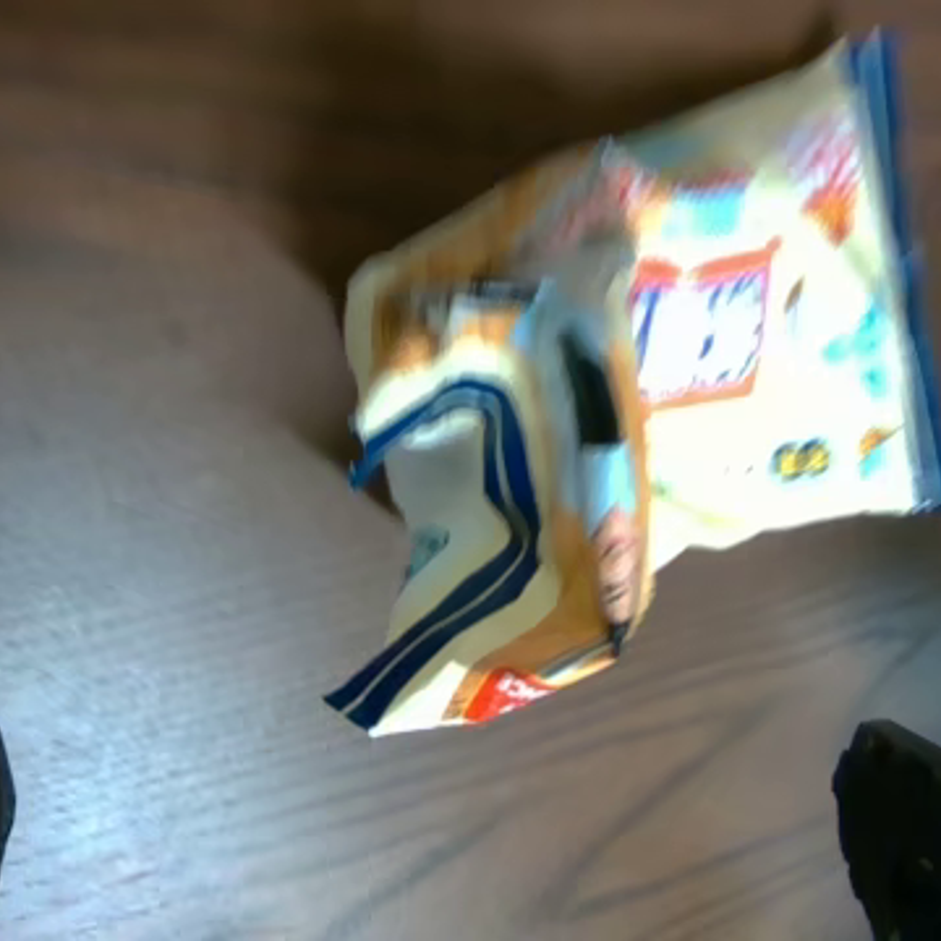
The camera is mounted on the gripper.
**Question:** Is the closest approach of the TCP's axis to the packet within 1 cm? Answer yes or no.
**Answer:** No

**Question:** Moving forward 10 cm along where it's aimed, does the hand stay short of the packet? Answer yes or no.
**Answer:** No

